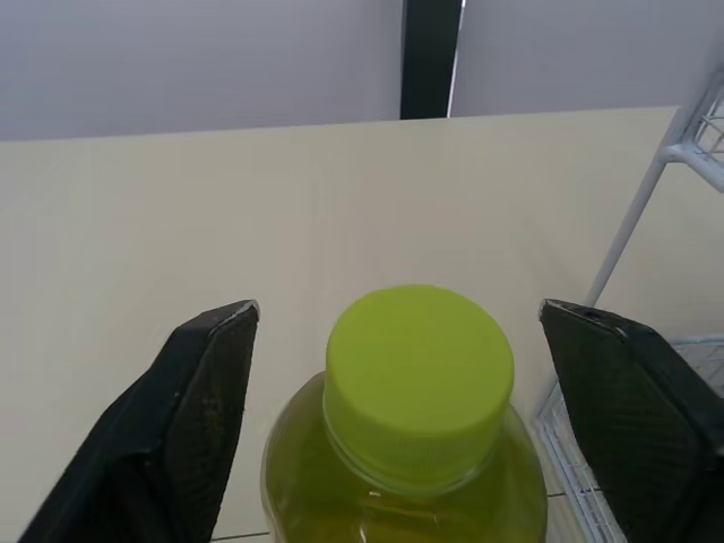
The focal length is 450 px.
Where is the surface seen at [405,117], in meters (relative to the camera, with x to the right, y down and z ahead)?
(0.058, -0.226, 0.643)

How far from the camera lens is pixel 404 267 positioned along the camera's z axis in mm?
312

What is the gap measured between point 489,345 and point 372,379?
1.8 centimetres

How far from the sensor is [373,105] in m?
0.634

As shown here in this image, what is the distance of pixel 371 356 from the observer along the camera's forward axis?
0.214 ft

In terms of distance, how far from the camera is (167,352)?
70 mm

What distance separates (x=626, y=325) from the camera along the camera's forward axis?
0.248 feet

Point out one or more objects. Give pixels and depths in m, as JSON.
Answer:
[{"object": "cap", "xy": [415, 363], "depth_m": 0.064}]

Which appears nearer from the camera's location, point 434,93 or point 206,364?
point 206,364

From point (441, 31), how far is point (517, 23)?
0.097m

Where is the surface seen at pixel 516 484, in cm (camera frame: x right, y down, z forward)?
(2.7, 3.8, 7.9)

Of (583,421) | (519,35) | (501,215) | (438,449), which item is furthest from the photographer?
(519,35)

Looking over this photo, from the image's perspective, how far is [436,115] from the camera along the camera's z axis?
0.644 m

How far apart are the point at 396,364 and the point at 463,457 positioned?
0.63 inches

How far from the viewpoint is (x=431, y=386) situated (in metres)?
0.062

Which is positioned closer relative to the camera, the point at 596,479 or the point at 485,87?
the point at 596,479

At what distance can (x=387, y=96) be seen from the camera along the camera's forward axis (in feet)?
2.064
